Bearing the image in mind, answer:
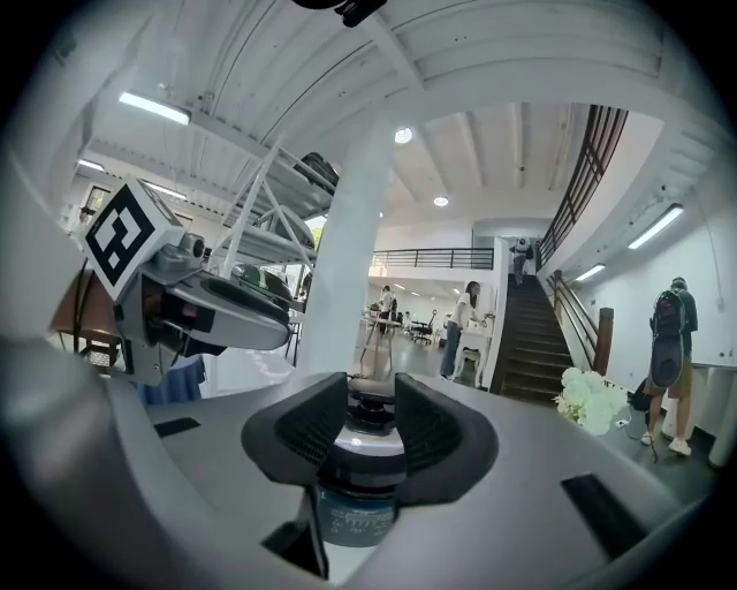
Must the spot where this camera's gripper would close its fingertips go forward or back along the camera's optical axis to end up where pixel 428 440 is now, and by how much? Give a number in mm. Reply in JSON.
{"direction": "back", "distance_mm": 44}

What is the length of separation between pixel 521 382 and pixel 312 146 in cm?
418.7

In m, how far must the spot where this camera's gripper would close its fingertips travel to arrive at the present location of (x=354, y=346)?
0.983

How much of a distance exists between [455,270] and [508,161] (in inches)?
163.20

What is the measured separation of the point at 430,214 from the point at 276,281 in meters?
7.148

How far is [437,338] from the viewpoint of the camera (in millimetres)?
5579

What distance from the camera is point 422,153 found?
4.698 meters

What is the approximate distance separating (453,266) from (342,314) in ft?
19.850

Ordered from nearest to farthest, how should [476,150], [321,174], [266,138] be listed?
[321,174] < [266,138] < [476,150]

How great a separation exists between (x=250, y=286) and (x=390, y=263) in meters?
6.585

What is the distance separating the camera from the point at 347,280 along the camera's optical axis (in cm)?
96.7

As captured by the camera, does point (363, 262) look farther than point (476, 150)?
No

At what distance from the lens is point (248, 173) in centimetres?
228.4

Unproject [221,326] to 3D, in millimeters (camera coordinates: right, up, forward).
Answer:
(-105, -28, 99)

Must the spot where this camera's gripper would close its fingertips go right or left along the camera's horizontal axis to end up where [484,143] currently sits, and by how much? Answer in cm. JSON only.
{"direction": "right", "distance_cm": 337.2}

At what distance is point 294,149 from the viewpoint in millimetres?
1801

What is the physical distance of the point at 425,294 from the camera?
20.725 feet

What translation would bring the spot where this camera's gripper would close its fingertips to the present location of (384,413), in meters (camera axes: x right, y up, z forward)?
(0.030, -0.157, 0.148)

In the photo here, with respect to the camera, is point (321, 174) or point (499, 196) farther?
point (499, 196)

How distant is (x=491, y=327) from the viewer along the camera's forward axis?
221.5 cm

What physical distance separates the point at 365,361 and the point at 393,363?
540 mm

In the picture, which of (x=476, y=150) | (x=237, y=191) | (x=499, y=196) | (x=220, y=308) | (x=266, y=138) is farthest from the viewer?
(x=499, y=196)

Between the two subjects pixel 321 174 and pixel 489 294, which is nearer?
pixel 321 174

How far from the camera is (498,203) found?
528.5 cm

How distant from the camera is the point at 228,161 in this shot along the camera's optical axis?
1.954 meters

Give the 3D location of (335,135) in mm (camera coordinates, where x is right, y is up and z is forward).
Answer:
(-391, 1709, 1567)

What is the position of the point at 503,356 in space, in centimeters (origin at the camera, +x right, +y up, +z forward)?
(171.7, -89.1, 183.5)
